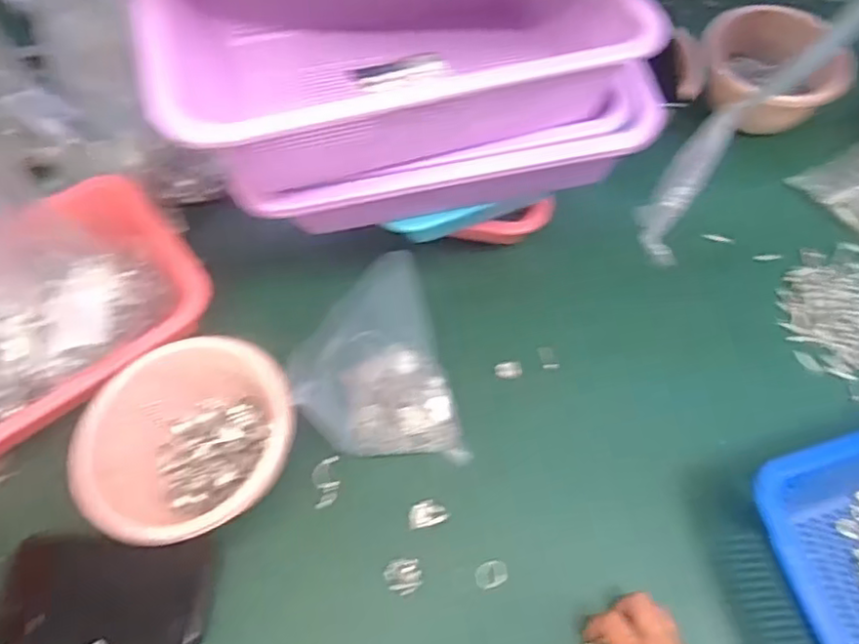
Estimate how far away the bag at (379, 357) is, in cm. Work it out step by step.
Opposite edges: (399, 250), (460, 464)
Real size ~ 19.8 cm
Size in the image = sqrt((460 - 399)**2 + (464 - 250)**2) = 223 px
Focal length ~ 630 px
Depth = focal length * real size / size in the image = 630 * 19.8 / 223 = 55.9 cm
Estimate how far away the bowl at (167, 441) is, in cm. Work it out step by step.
Opposite edges: (70, 441), (293, 441)
Real size ~ 17.9 cm
Size in the image = 293 - 70 = 223 px
Depth = focal length * real size / size in the image = 630 * 17.9 / 223 = 50.6 cm
